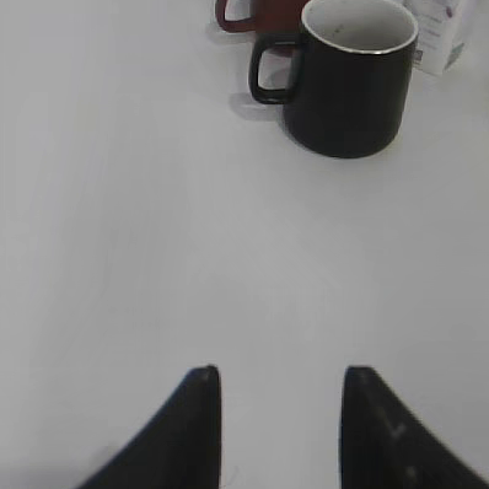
<question>gripper cam: up or down to line up with the cup at (343, 97)?</question>
<answer>up</answer>
<question>How far in front of the tool tip does the cup at (343, 97) sit along the tool axis, ignoring sideways offset, in centimeters? Just the number.</question>
<answer>31.9</answer>
<question>Should the end effector go left or right so it's aligned with the cup at (343, 97)?</question>
<answer>right</answer>
